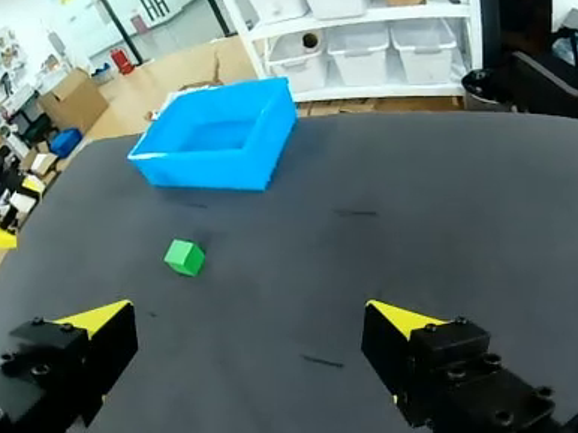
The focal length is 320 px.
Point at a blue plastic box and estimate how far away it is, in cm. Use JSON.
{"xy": [222, 137], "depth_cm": 53.0}
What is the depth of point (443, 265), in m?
0.25
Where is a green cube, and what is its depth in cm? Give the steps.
Pixel: (184, 256)
Opposite edges: (168, 249), (203, 266)
Span in the image = √((203 - 168)² + (266 - 249)²) = 39 px
True span ≈ 4.6 cm
Distance from the camera = focal length · true span / span in the image = 320 · 4.6 / 39 = 37.7 cm
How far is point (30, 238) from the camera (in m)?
0.58
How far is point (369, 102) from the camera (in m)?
1.55
